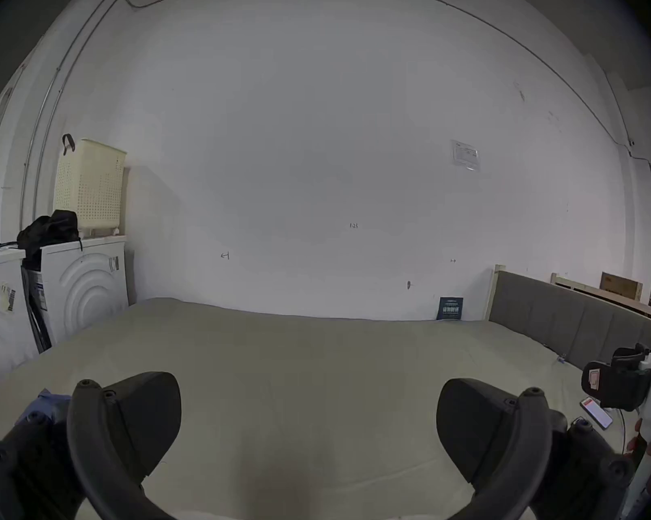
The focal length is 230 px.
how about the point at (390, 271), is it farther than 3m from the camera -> Nope.
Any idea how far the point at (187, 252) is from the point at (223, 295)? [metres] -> Just about 0.309m.
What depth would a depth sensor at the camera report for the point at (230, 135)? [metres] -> 1.023m from the camera.
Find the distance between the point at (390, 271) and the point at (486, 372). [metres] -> About 0.690m.
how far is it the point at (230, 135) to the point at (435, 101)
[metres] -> Around 1.207m.
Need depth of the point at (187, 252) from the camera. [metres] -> 1.080m from the camera.
